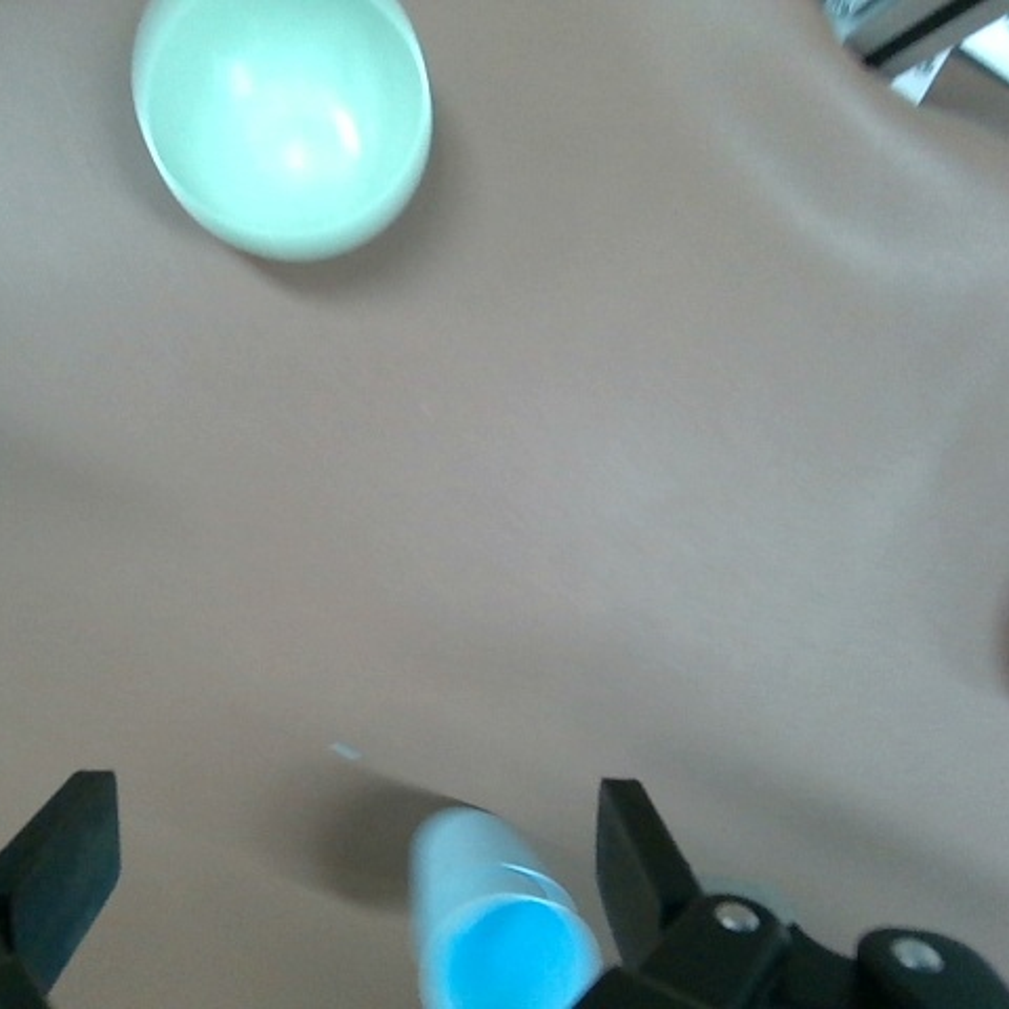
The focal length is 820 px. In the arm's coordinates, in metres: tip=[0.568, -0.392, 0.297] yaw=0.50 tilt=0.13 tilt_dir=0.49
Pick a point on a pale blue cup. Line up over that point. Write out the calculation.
Pale blue cup: pixel (503, 940)
Going straight down, the gripper lands at: (326, 579)
Error right in the image ~ 0.079 m
Error up in the image ~ -0.168 m
Image right, in the arm's axes = (cos(yaw), sin(yaw)) = (cos(0.50), sin(0.50)) = (0.878, 0.479)
Image up, in the arm's axes = (-sin(yaw), cos(yaw)) = (-0.479, 0.878)
Move = error right * image right + error up * image up = 0.079 * (0.878, 0.479) + (-0.168) * (-0.479, 0.878) = (0.150, -0.110) m
New position = tip + move = (0.568, -0.392) + (0.150, -0.110) = (0.718, -0.502) m
Length of the move = sqrt(0.150**2 + (-0.110)**2) = 0.186 m
Already lined up (within 0.02 m)? 0.186 >= 0.02, so no
